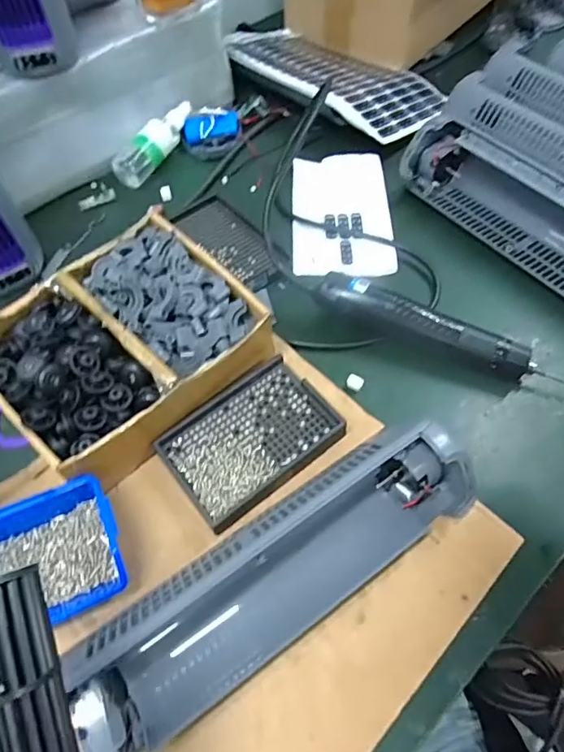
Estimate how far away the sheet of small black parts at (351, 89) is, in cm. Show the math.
Endpoints: (236, 32), (422, 125)
Real size ≈ 28.7 cm
Size in pixels = √((422 - 236)² + (125 - 32)²) = 208 px
Focal length ≈ 500 px
Depth = focal length · real size / size in pixels = 500 · 28.7 / 208 = 69.0 cm
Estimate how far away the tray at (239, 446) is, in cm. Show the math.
Endpoints: (185, 492), (317, 392)
Real size ≈ 13.9 cm
Size in pixels = √((317 - 185)² + (492 - 392)²) = 166 px
Depth = focal length · real size / size in pixels = 500 · 13.9 / 166 = 41.9 cm
